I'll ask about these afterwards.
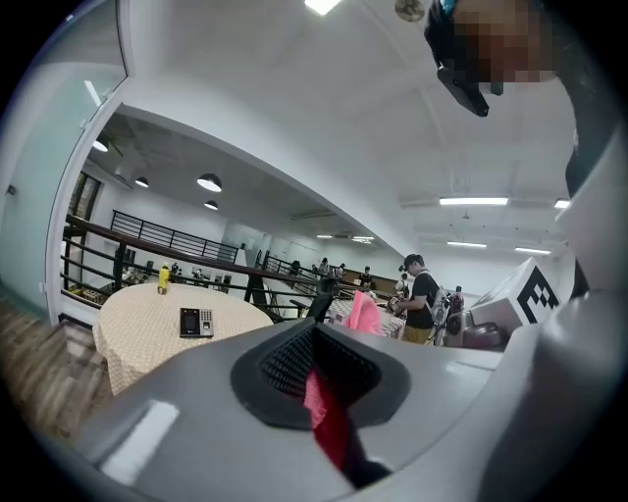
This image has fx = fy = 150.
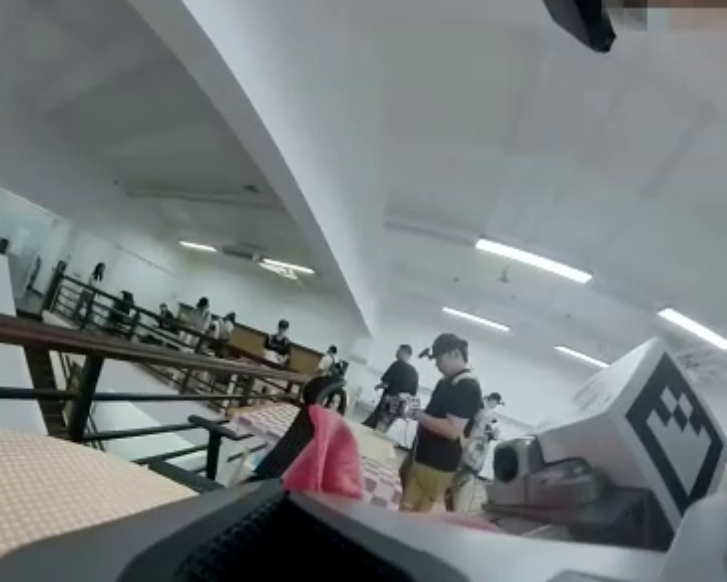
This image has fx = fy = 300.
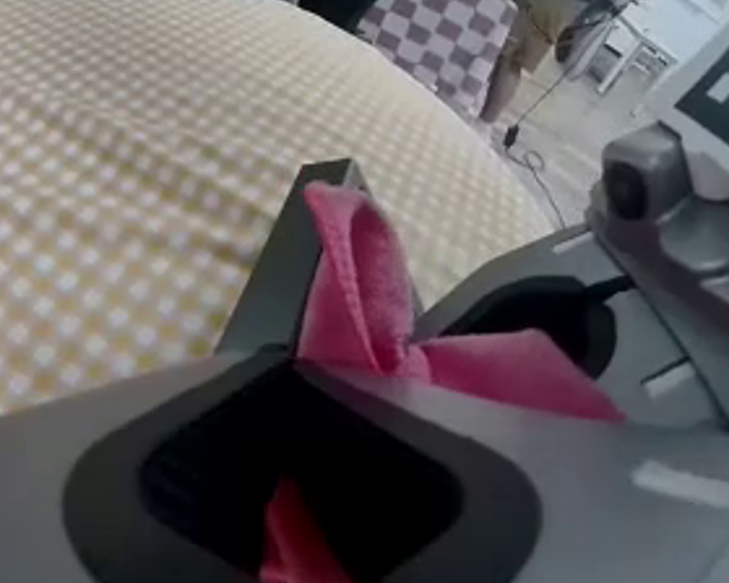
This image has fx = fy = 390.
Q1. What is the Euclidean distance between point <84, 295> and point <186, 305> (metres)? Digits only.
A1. 0.06

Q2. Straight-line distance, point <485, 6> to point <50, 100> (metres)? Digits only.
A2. 1.35

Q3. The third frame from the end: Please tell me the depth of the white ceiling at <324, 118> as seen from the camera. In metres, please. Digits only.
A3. 2.11

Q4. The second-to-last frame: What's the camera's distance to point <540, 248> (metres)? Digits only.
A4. 4.63

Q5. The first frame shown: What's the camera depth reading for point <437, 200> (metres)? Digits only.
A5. 3.39

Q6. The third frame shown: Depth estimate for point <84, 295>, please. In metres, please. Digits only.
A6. 0.20

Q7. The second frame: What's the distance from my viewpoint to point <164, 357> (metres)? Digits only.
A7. 1.11

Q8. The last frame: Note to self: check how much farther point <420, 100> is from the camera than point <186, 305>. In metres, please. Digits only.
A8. 0.25

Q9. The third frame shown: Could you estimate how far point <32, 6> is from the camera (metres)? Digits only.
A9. 0.26

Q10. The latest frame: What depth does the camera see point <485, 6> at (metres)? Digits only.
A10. 1.08

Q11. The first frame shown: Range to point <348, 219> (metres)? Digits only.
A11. 2.79

